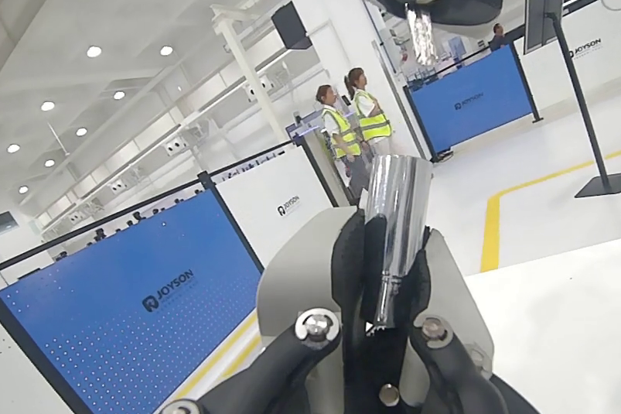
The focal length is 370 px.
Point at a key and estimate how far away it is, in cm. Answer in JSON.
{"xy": [425, 40], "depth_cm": 11.2}
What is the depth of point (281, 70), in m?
5.53
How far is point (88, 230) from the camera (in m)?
2.02
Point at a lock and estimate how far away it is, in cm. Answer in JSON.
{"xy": [397, 211], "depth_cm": 11.4}
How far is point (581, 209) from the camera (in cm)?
210.5
